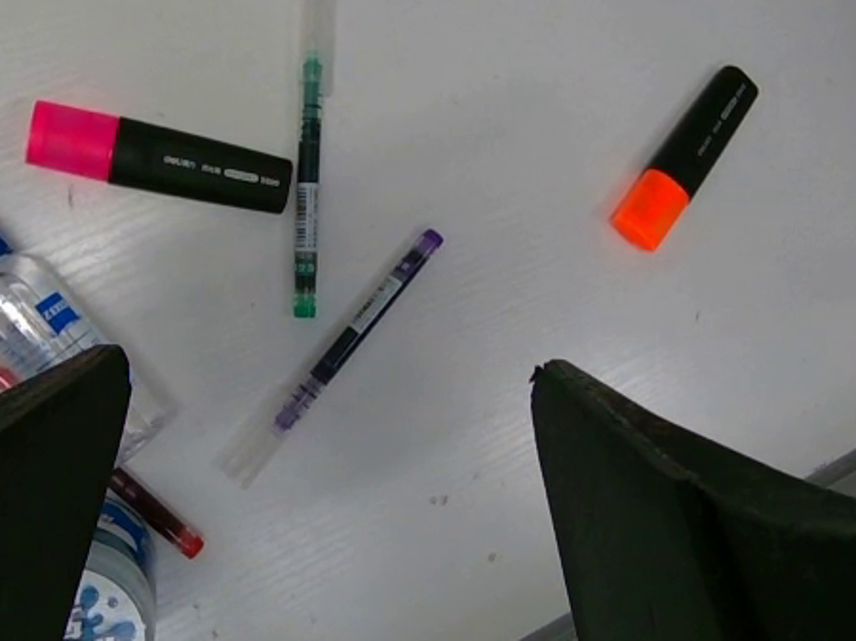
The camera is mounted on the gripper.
Set the gripper width for the pink cap located at (71, 137): how wide is it, in centimetres?
3.1 centimetres
If I'm looking through this camera, how far away is the plastic bottle located at (16, 297), in centimetres?
27.7 centimetres
